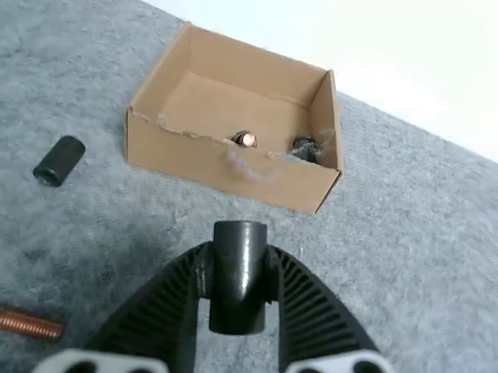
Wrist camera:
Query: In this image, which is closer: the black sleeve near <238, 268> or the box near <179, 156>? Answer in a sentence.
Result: In this photo, of the black sleeve near <238, 268> and the box near <179, 156>, the one closer to the camera is the black sleeve.
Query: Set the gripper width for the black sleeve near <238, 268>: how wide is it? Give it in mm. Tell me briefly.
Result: The width of the black sleeve near <238, 268> is 19 millimeters.
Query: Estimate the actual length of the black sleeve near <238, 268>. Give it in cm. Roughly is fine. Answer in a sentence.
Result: The longest visible dimension of the black sleeve near <238, 268> is 4 centimeters.
